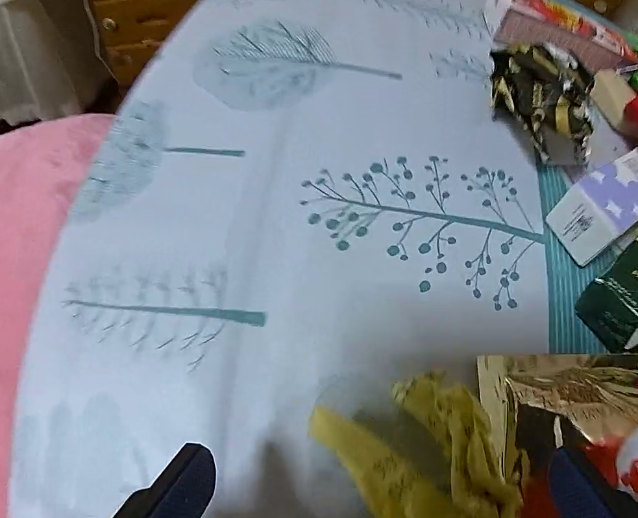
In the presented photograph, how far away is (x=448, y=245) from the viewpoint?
181 mm

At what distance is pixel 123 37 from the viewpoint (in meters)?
0.841

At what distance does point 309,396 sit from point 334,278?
5.0cm

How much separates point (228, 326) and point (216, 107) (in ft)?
0.405

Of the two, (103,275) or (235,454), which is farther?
(103,275)

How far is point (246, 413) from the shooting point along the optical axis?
0.144 meters

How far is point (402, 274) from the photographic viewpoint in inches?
6.81

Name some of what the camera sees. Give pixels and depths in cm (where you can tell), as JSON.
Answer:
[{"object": "crumpled yellow wrapper", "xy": [436, 480]}, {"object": "lavender box", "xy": [605, 208], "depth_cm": 15.8}, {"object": "black-gold crumpled wrapper", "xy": [541, 97], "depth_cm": 17.5}, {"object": "pale tree-print tablecloth", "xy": [282, 188], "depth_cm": 18.7}]

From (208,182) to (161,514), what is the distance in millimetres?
147

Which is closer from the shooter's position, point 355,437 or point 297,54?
point 355,437

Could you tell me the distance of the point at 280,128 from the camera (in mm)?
202

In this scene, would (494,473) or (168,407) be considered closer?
(494,473)

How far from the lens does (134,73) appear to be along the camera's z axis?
38.03 inches

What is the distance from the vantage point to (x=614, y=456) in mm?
115

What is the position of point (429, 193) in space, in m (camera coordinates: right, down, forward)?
(0.054, -0.034, 0.193)

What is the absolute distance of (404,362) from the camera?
0.514ft

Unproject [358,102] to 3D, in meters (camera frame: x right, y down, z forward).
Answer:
(0.020, -0.090, 0.216)

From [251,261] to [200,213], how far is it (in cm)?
3.5
